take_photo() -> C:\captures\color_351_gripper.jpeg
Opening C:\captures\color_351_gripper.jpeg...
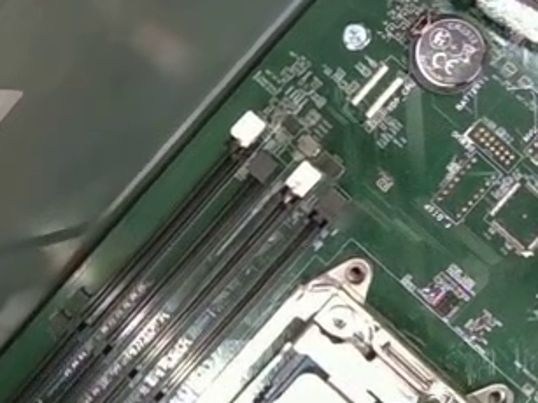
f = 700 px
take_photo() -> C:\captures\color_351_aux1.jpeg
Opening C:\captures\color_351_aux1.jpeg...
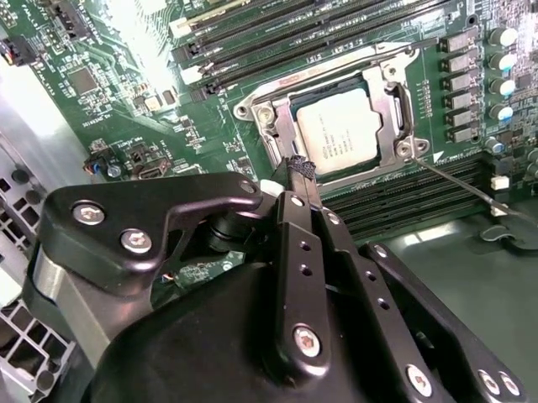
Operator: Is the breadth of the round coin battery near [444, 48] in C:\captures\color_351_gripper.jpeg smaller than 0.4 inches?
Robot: No.
